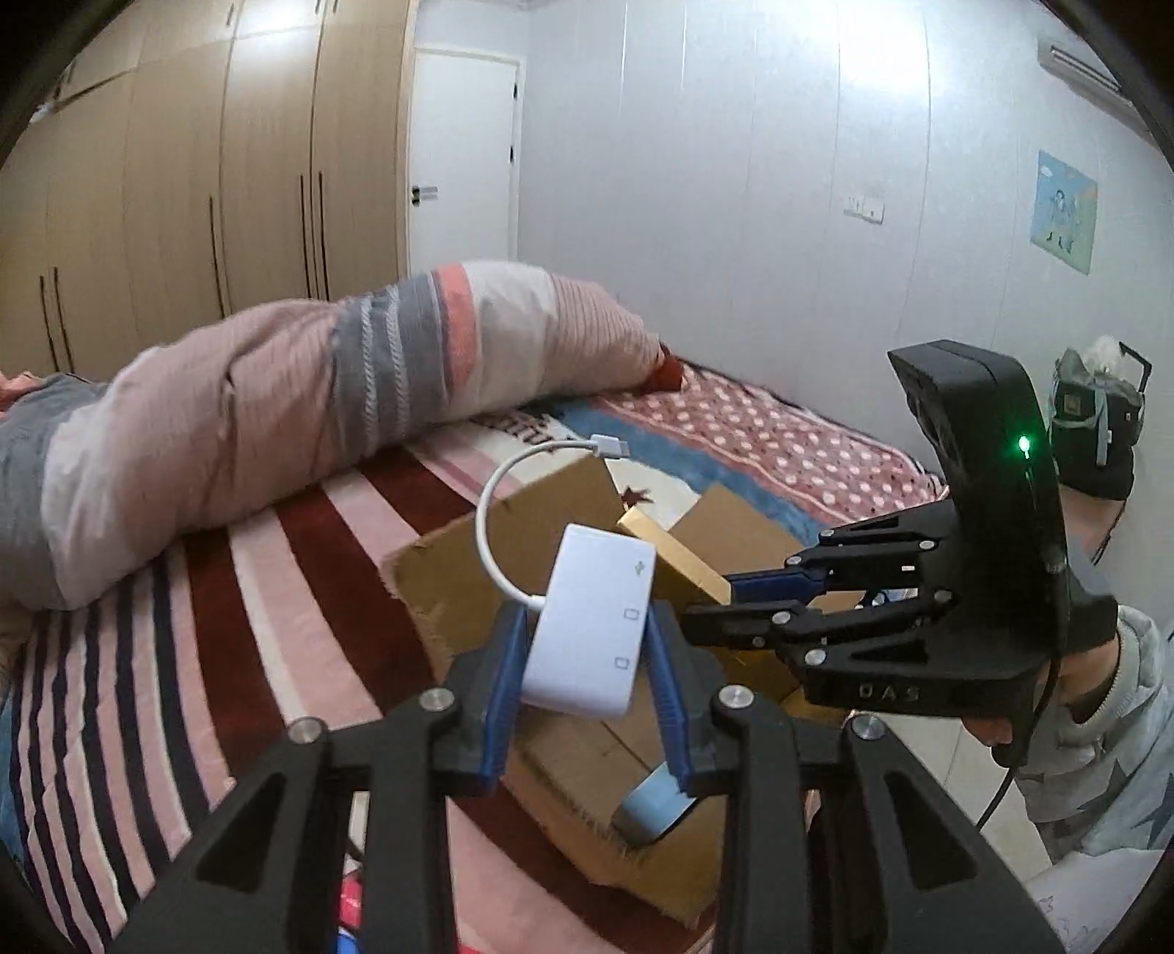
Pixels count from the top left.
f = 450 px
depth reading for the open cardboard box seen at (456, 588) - 219 mm
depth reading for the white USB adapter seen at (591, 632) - 111 mm
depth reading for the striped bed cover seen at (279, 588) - 387 mm
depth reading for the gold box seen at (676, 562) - 187 mm
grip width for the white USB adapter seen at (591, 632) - 27 mm
